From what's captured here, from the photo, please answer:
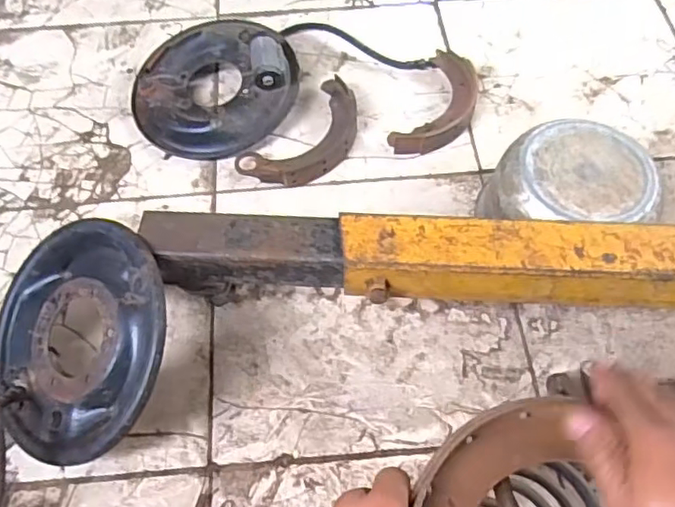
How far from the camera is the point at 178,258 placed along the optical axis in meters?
0.678

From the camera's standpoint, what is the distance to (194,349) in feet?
2.575

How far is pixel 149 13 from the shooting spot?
43.85 inches

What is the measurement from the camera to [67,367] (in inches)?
29.96

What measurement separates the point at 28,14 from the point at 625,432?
1170mm

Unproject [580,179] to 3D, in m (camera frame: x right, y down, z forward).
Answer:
(0.303, -0.092, 0.764)

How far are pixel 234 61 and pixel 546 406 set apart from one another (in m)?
0.788

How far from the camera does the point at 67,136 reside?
0.972 metres

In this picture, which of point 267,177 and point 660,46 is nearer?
point 267,177

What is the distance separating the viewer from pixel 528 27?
42.69 inches

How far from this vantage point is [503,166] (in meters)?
0.794

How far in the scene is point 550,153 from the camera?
0.780 meters

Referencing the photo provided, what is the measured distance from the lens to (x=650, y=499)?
0.302 meters

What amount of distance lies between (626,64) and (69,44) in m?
0.952

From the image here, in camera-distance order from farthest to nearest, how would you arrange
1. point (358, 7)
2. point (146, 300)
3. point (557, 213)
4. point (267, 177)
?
point (358, 7)
point (267, 177)
point (557, 213)
point (146, 300)

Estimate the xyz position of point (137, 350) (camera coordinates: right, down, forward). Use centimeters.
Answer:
(-21.5, 10.4, 65.1)

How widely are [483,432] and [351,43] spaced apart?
2.702 ft

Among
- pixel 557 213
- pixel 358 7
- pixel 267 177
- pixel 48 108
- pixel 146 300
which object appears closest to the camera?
pixel 146 300

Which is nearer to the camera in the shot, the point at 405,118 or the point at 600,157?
the point at 600,157

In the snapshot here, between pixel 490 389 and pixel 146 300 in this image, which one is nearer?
pixel 146 300

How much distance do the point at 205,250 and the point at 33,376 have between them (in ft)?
0.849

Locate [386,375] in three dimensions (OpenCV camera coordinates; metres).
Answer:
(0.062, 0.153, 0.764)

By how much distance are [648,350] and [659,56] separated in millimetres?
544
